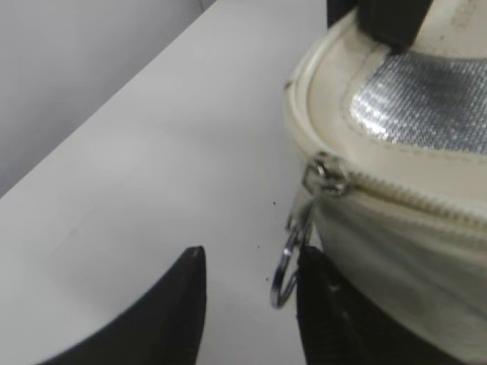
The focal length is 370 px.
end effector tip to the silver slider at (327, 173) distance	5 cm
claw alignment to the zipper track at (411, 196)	3 cm to the right, then 4 cm up
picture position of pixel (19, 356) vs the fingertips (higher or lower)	lower
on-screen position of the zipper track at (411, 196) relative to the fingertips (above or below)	above
